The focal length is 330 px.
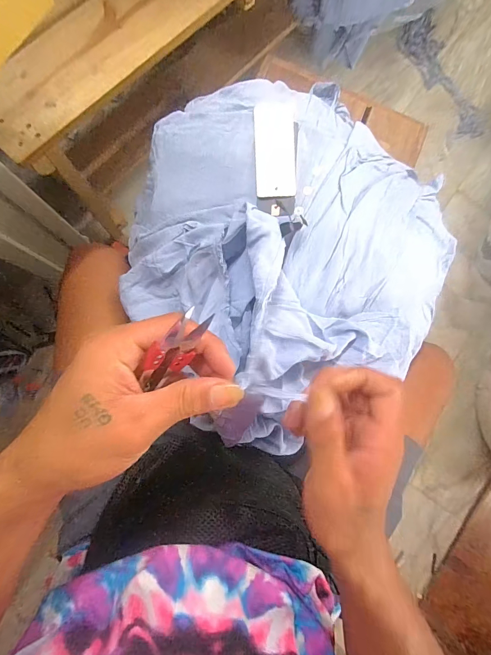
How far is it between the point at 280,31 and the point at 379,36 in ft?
1.272

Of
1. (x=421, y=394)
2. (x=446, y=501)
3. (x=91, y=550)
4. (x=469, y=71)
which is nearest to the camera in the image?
(x=91, y=550)

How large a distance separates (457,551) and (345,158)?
116.8 centimetres

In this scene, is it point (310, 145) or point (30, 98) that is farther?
point (30, 98)

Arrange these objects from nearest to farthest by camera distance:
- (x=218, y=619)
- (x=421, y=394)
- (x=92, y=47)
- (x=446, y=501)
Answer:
(x=218, y=619), (x=421, y=394), (x=92, y=47), (x=446, y=501)

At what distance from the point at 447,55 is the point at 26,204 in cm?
139.6

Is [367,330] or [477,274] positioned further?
[477,274]

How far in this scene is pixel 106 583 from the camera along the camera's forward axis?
29.3 cm

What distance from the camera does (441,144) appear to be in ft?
3.594

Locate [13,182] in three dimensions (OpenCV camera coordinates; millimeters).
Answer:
(-336, -209, 472)

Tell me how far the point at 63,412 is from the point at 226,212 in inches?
11.82

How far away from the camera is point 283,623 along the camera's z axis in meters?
0.260

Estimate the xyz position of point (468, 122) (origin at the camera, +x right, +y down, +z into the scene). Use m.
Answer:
(0.731, -0.674, 1.073)

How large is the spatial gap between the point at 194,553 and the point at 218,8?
2.720 feet

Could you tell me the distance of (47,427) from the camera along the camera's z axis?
7.18 inches

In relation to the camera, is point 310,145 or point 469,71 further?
point 469,71

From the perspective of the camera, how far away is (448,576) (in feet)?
3.162

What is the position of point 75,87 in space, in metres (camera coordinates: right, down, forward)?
(-0.279, -0.394, 0.537)

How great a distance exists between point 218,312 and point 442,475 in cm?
100.2

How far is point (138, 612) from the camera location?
242mm

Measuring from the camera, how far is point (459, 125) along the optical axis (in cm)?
107.9

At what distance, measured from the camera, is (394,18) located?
104.2 cm

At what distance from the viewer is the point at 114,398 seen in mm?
188
